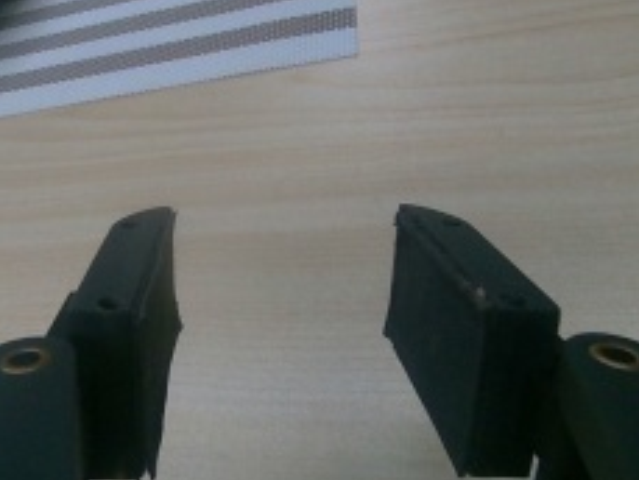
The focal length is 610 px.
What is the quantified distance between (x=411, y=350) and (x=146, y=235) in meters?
0.044

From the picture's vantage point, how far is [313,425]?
152mm

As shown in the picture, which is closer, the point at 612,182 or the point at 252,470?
the point at 252,470

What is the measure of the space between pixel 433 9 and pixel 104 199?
134 millimetres

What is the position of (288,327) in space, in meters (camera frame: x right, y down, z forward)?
(-0.009, 0.024, 0.166)

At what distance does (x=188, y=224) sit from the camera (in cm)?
19.0

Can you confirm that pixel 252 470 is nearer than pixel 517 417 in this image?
No

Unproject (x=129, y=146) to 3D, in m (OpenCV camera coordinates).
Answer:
(-0.069, -0.034, 0.213)

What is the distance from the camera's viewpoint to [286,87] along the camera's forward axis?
213 millimetres

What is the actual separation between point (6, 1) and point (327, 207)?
0.727 ft

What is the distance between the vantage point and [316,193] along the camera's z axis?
0.187 metres

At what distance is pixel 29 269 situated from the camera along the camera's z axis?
193mm

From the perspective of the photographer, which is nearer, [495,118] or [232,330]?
[232,330]

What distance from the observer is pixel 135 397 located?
73mm

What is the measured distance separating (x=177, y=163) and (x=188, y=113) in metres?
0.023

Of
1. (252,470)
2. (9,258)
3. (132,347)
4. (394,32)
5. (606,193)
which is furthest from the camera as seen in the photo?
(394,32)

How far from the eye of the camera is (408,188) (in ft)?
0.598

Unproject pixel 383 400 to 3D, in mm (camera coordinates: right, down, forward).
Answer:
(15, 39, 153)

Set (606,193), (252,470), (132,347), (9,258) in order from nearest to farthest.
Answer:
(132,347)
(252,470)
(606,193)
(9,258)

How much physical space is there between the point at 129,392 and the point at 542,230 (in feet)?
0.416

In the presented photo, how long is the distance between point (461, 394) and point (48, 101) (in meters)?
0.216

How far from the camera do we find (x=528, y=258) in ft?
0.540

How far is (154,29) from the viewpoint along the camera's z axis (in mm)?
246
